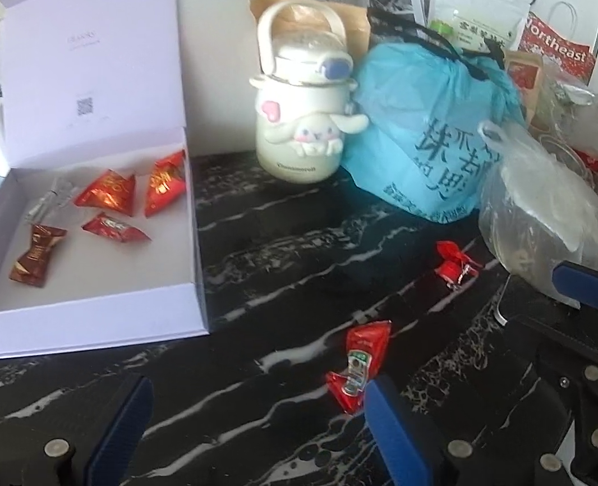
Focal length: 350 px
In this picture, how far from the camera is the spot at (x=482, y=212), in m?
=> About 0.339 m
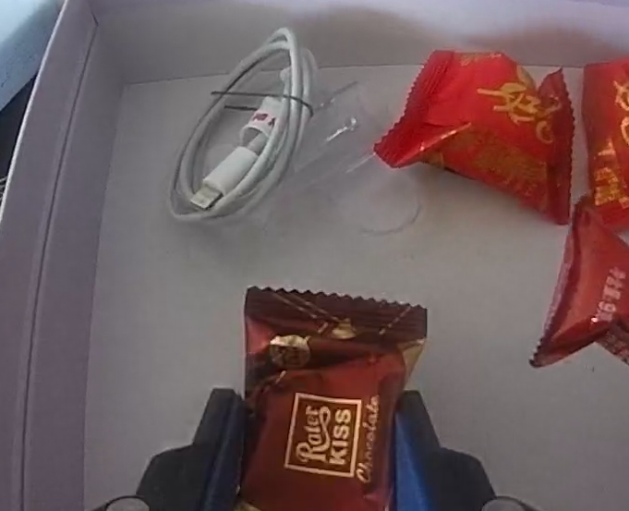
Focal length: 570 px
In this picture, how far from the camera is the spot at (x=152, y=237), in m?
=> About 0.177 m
